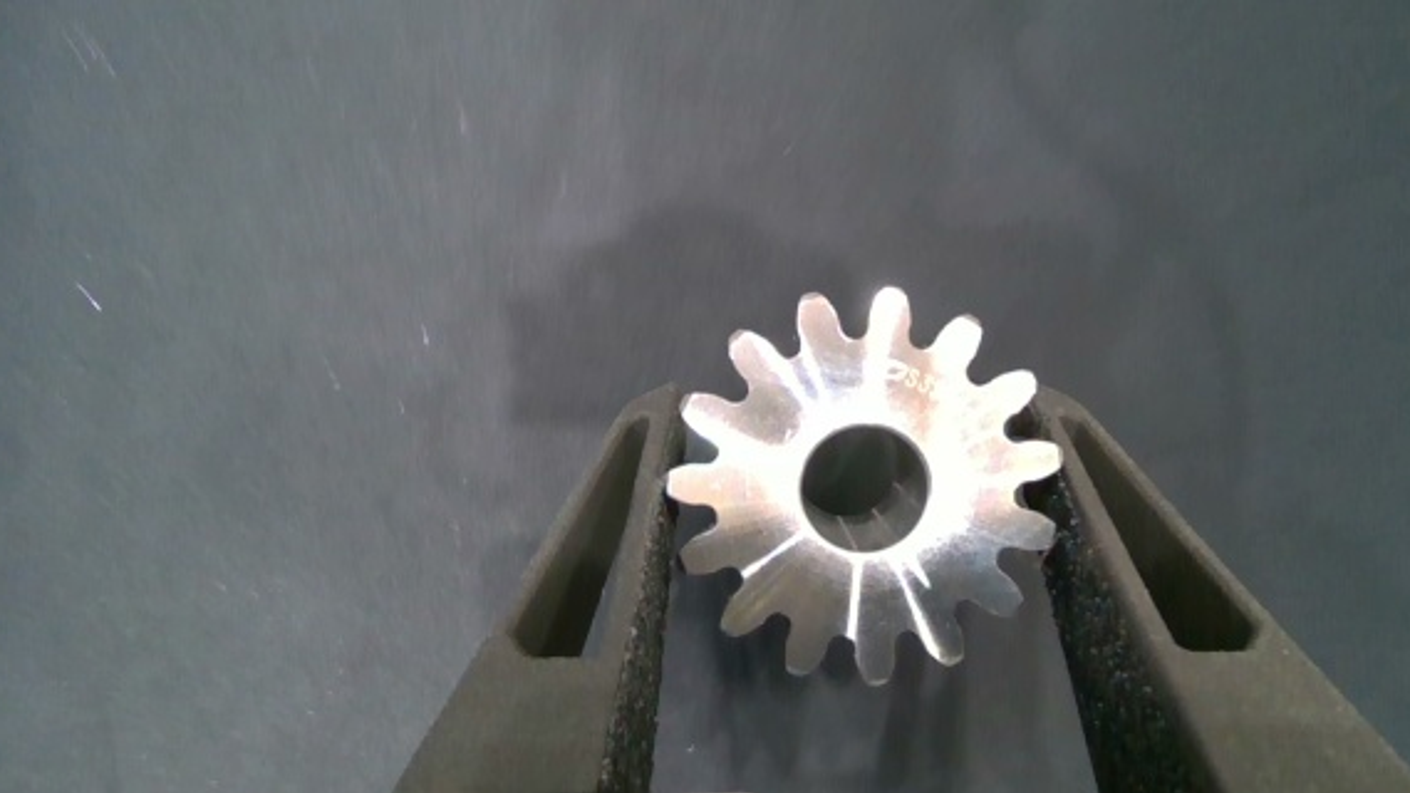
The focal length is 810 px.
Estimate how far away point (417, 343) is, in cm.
14.4
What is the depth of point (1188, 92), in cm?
15.4
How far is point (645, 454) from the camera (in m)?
0.101
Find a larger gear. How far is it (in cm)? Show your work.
Position in the image: (905, 519)
Edges: (844, 636), (889, 287)
Size in pixels = sqrt((889 - 844)^2 + (636 - 287)^2) = 352 px
Actual size: about 4.3 cm
Distance = focal length * actual size / size in pixels = 810 * 4.3 / 352 = 9.9 cm
